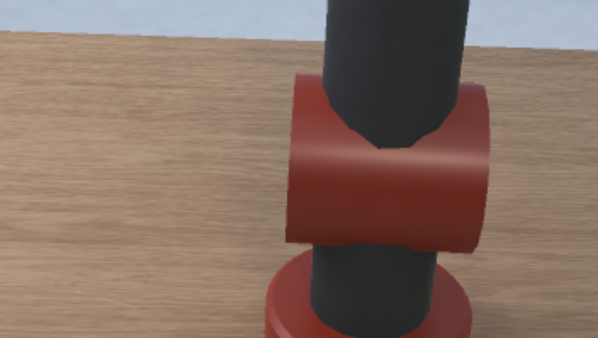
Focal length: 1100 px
Operator: distance camera the surface at [337, 189]
Robot: 56.7 cm
Operator: Which is more close to camera, the surface at [298, 321] or the surface at [279, 213]?
Robot: the surface at [298, 321]
Operator: Estimate the distance between the camera and the surface at [284, 53].
Robot: 99.6 cm
Operator: how far away is the surface at [508, 153] from the camera in this shot
Robot: 87.3 cm
Operator: How much distance separates the camera from the surface at [393, 104]?
Robot: 55.1 cm
